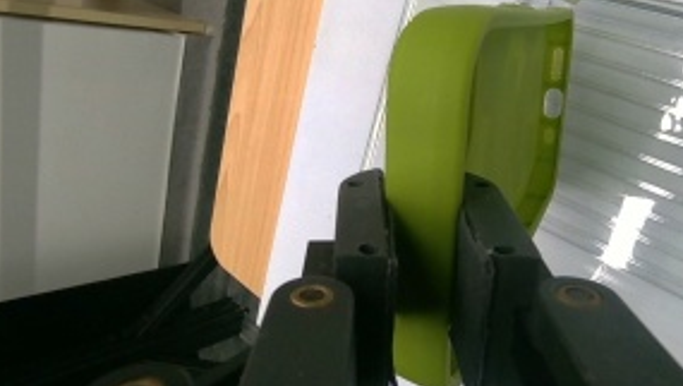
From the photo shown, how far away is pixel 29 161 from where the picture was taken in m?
1.21

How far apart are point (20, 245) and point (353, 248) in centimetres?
142.1

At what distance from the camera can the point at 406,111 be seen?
0.287 feet

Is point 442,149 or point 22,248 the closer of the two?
point 442,149

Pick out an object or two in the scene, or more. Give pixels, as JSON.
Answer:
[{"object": "green phone case", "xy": [468, 154]}]

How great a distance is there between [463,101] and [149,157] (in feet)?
4.76

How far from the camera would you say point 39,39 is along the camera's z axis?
1.12 meters

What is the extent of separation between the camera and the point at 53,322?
3.761 feet

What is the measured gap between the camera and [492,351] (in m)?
0.08

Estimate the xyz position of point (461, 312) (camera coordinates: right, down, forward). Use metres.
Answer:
(0.020, 0.020, 0.088)

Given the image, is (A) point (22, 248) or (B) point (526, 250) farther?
(A) point (22, 248)

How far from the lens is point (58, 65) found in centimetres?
116.7

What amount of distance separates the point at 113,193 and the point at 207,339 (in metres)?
0.46

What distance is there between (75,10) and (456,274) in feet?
4.28

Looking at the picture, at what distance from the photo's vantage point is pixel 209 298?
1500 mm

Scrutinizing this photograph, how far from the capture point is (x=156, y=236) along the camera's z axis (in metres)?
1.55

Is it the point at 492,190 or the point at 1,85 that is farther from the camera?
the point at 1,85

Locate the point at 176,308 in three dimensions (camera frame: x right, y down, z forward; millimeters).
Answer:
(-427, 298, 1366)
